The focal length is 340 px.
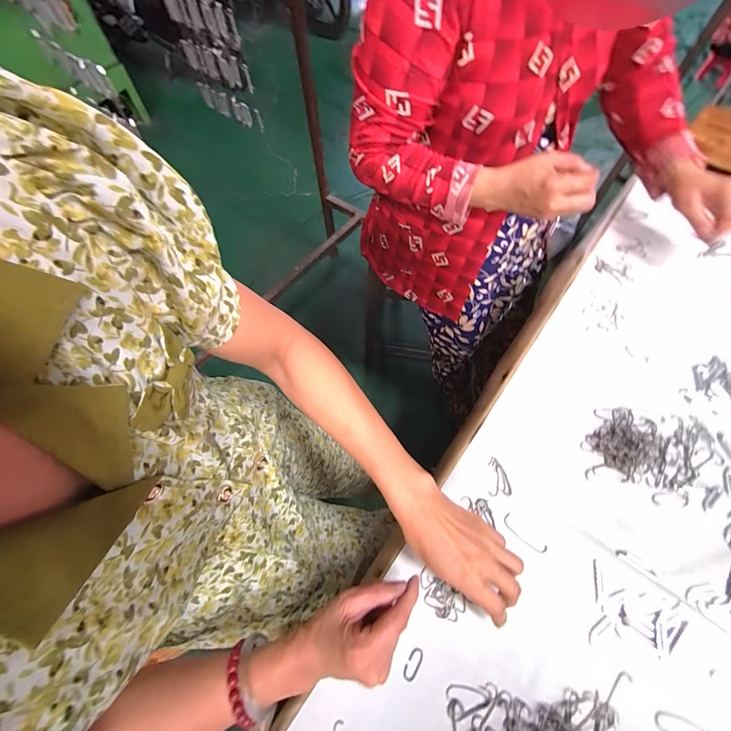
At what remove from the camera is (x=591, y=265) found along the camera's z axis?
0.582m

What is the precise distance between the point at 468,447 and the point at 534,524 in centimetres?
11.2

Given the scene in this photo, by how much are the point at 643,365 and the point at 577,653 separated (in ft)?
1.243

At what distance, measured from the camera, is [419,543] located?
1.045 feet

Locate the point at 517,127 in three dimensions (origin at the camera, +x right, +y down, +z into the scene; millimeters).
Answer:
(212, -332, 473)

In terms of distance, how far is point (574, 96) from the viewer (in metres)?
0.492

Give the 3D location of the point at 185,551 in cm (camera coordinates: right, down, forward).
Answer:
(-15.2, 15.7, 28.5)

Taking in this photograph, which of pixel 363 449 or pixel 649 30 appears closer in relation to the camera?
pixel 363 449

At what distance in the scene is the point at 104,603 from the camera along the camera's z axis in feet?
0.710

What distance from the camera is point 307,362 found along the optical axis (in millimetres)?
349

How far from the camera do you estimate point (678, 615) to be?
1.179ft

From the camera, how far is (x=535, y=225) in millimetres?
630

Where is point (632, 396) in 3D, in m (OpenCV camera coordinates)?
(0.371, 0.043, 0.471)

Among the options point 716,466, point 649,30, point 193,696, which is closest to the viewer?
point 193,696

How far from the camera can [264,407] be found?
20.40 inches

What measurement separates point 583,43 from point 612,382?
1.481 feet

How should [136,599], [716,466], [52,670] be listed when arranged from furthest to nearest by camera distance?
[716,466]
[136,599]
[52,670]

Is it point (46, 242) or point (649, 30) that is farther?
point (649, 30)

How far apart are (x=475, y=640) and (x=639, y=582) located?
193mm

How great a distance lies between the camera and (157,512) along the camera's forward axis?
0.256 metres

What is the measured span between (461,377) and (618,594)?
628 mm

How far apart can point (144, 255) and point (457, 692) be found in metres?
0.469

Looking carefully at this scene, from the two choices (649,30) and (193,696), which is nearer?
(193,696)
